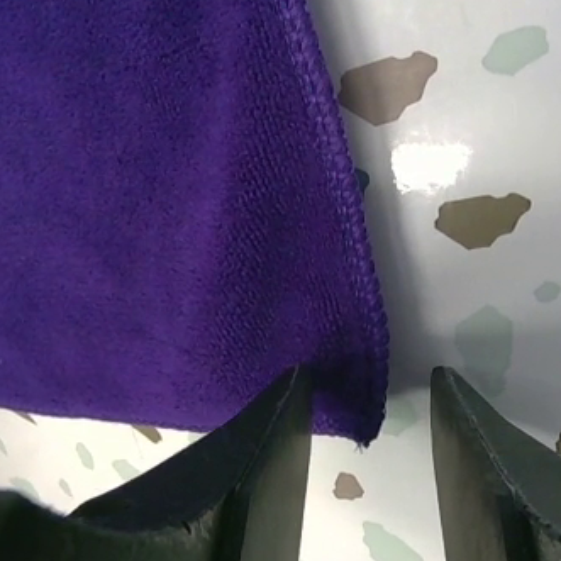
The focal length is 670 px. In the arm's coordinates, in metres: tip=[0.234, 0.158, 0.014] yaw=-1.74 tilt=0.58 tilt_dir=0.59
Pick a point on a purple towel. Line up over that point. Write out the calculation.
Purple towel: at (94, 204)
Where the gripper would land: (371, 381)
Offset right in the image ≈ -0.075 m
Offset up in the image ≈ 0.033 m
Image right, in the arm's axes = (cos(yaw), sin(yaw)) = (cos(-1.74), sin(-1.74)) = (-0.168, -0.986)
Image up, in the arm's axes = (-sin(yaw), cos(yaw)) = (0.986, -0.168)
Move = offset right · image right + offset up · image up = -0.075 · (-0.168, -0.986) + 0.033 · (0.986, -0.168) = (0.045, 0.068) m
Target = tip + move = (0.234, 0.158) + (0.045, 0.068) = (0.279, 0.226) m
Distance to move = √(0.045² + 0.068²) = 0.082 m
Lined up already (within 0.02 m)? 0.082 ≥ 0.02, so no
